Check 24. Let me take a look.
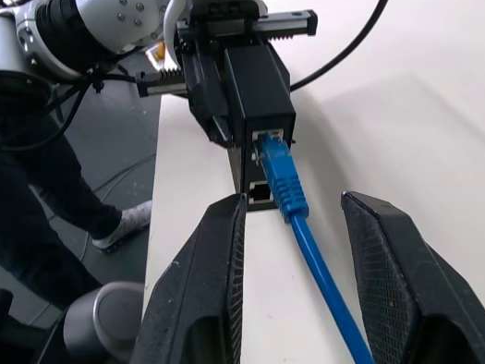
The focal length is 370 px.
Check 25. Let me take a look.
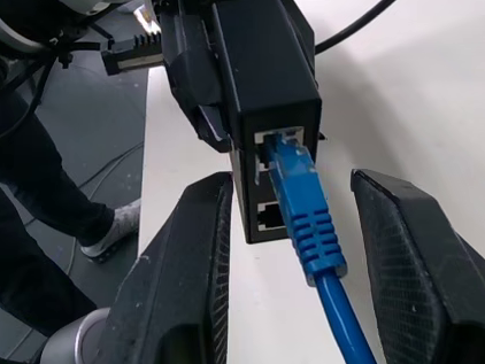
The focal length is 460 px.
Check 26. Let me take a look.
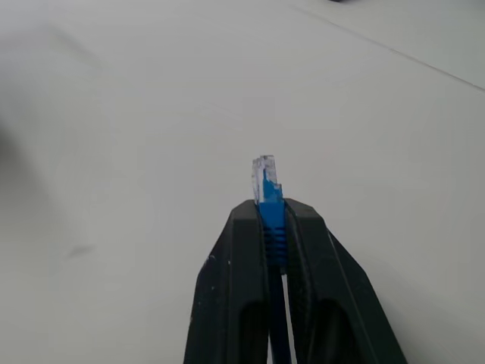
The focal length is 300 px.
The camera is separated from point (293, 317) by 7.2 cm.
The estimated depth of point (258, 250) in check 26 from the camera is 6.7 cm.
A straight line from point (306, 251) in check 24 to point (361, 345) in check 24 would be 3.3 cm long.
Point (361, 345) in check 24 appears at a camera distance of 8.2 cm.
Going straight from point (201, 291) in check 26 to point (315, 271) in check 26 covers 2.5 cm.
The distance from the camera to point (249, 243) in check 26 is 6.9 cm.
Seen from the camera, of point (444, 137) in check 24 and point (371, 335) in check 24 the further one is point (444, 137) in check 24.
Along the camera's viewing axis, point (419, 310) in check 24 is 5.7 cm out.
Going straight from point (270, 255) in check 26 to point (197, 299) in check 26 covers 2.6 cm.
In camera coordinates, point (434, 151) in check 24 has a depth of 23.3 cm.
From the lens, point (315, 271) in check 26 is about 6.3 cm away.
